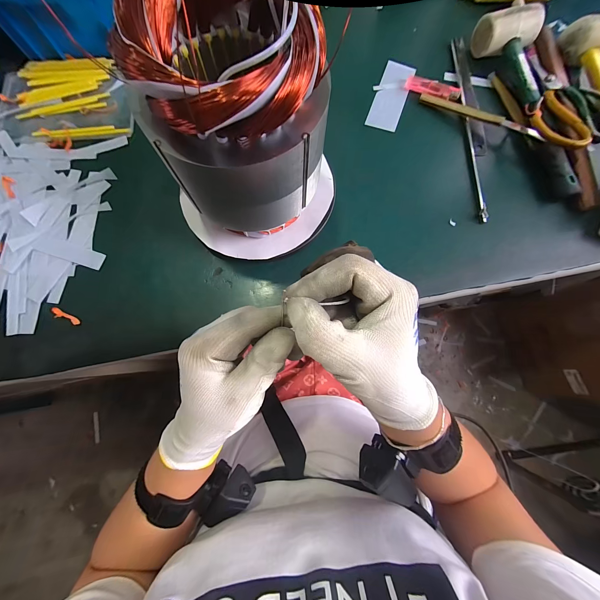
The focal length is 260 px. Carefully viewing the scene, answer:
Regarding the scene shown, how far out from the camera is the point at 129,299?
1.055ft

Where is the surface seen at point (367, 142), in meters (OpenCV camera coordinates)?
(0.096, -0.225, 0.373)

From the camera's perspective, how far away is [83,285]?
0.322 meters

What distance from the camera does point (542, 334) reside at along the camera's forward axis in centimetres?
89.2

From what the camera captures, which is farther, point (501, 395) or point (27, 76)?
point (501, 395)

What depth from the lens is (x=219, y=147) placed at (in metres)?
0.198

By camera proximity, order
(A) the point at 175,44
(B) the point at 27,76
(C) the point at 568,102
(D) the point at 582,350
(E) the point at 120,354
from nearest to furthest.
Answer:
(A) the point at 175,44 < (E) the point at 120,354 < (C) the point at 568,102 < (B) the point at 27,76 < (D) the point at 582,350

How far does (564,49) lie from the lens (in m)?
0.374

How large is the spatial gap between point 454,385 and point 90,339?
1175 millimetres

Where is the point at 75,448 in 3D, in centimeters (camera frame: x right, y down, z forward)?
(-86.0, 56.7, 100.2)

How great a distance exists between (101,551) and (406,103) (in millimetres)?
649

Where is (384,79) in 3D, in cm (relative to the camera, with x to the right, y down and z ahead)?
(12.6, -33.0, 39.2)

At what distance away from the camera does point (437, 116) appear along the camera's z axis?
38.1cm

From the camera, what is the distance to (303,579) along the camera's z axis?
7.35 inches

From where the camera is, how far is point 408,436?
222 mm

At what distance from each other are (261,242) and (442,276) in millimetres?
234

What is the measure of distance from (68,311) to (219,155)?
10.80 inches

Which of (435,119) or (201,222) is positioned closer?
(201,222)

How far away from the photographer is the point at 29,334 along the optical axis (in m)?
0.310

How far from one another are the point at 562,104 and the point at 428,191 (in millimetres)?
207

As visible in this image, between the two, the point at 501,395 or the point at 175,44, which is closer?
the point at 175,44

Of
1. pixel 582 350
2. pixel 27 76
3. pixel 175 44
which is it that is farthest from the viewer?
pixel 582 350

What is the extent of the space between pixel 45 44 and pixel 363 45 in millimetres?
462
